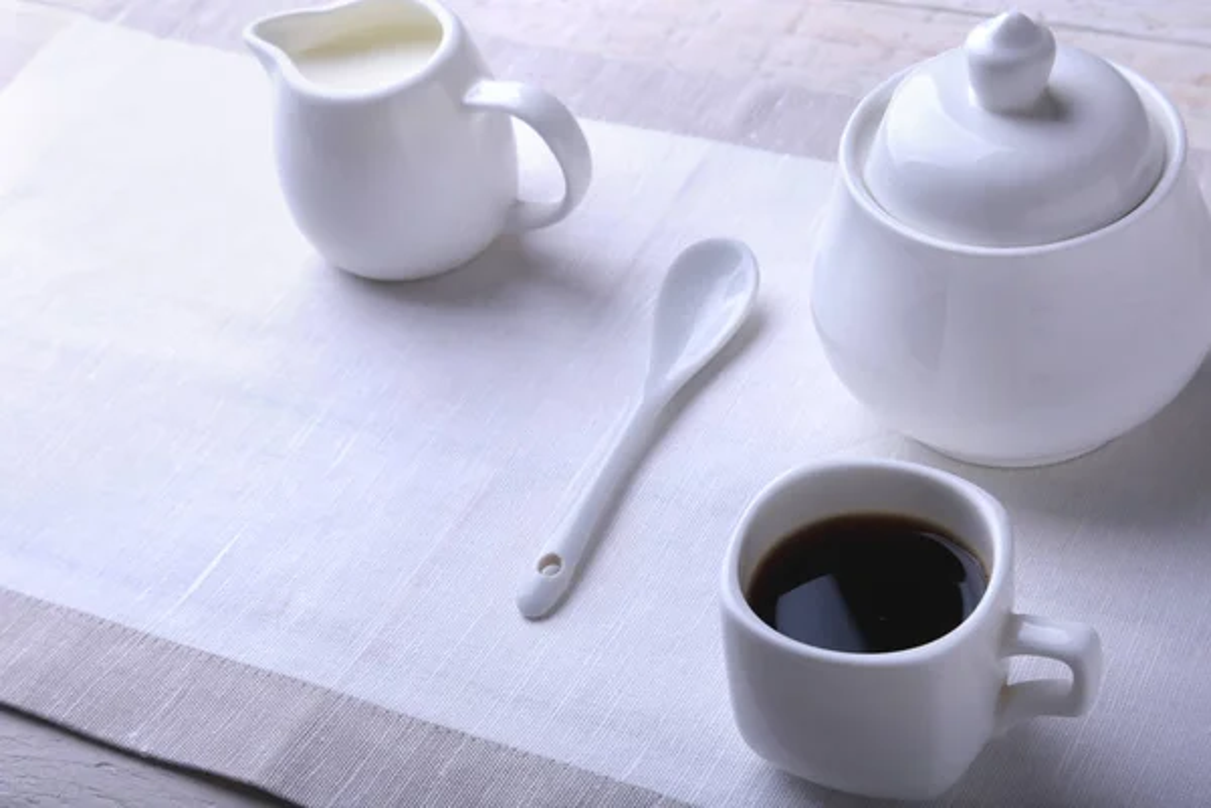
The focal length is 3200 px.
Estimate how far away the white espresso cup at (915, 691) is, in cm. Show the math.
Edge pixels: (722, 641), (1101, 641)
Actual size ~ 8.8 cm
Size in the image = 1101 - 722 = 379 px
Depth = focal length * actual size / size in the image = 3200 * 8.8 / 379 = 74.3 cm
